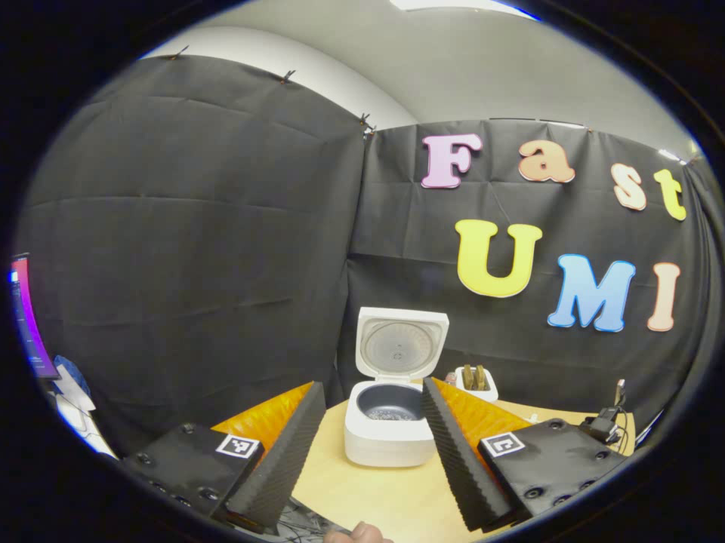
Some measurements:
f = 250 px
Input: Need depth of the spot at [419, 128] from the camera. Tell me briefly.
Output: Depth: 113.0 cm.
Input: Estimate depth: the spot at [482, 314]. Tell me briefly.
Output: 89.1 cm.
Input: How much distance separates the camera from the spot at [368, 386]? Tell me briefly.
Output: Close to 63.5 cm.
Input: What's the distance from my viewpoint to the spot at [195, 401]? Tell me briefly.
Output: Depth: 58.5 cm.
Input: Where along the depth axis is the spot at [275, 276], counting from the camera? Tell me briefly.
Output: 90.3 cm.
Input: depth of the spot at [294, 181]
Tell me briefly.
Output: Somewhere near 94.1 cm.
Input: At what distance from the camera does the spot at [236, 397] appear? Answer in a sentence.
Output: The depth is 72.6 cm.
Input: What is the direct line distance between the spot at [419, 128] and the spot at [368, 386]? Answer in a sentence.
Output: I'd say 144.2 cm.
